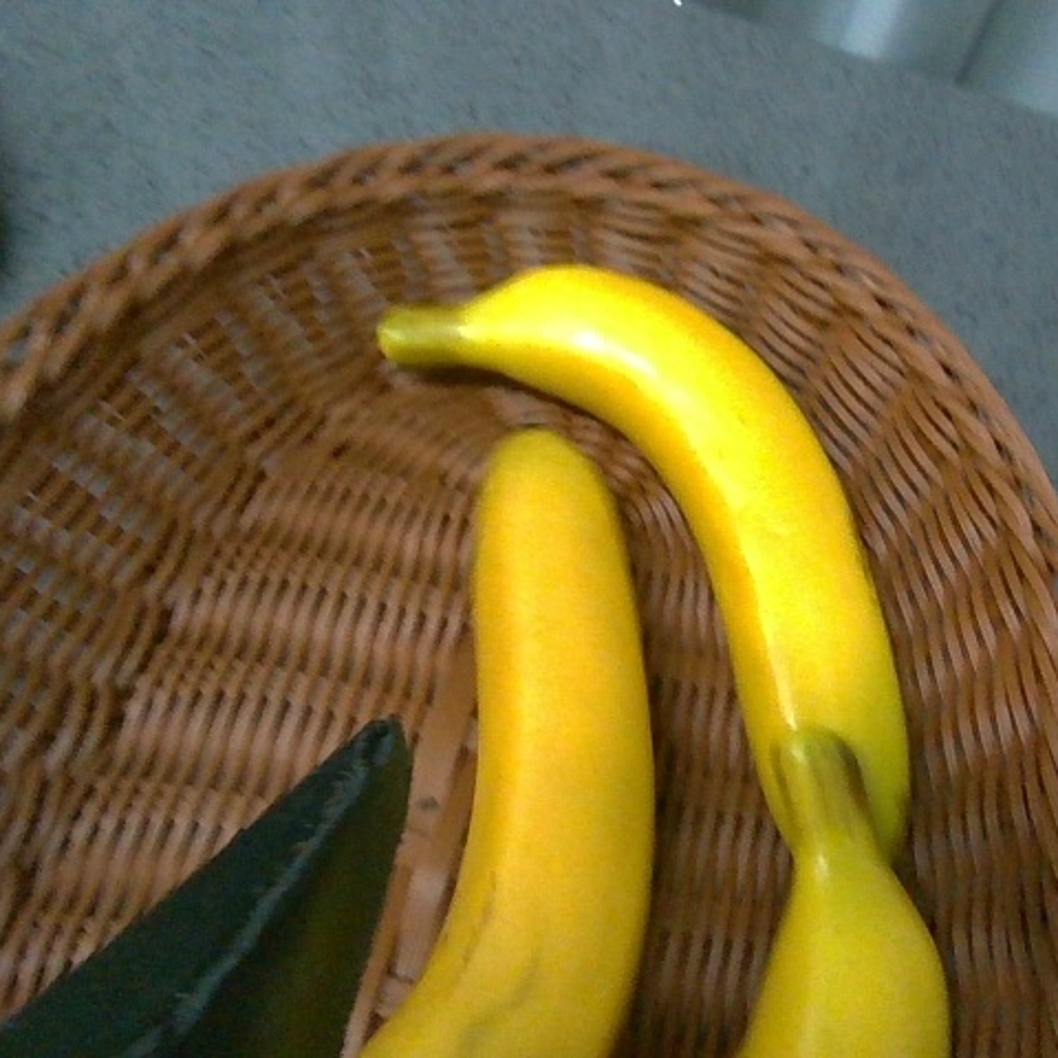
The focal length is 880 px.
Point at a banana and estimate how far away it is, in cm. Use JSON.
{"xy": [602, 340], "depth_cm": 23.9}
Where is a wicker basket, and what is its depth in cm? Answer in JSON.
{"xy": [206, 516], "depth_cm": 23.0}
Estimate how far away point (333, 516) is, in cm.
24.0
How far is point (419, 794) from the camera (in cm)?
21.1
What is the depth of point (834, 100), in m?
0.378
